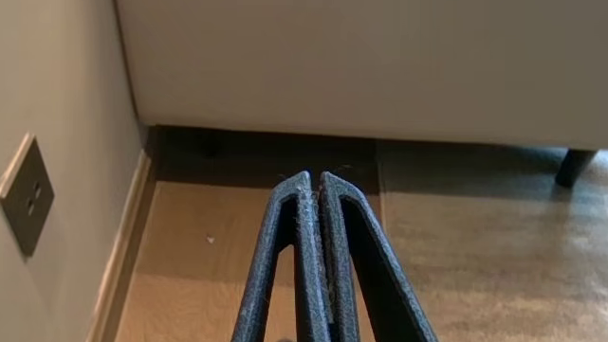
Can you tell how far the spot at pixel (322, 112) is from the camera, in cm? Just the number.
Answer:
96.5
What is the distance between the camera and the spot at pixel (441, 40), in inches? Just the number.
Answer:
34.6
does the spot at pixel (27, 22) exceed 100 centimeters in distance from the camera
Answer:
No
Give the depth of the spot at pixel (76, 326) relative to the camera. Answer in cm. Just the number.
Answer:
73.3
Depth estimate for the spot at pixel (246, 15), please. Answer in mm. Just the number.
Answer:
854
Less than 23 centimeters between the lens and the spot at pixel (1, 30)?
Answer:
No
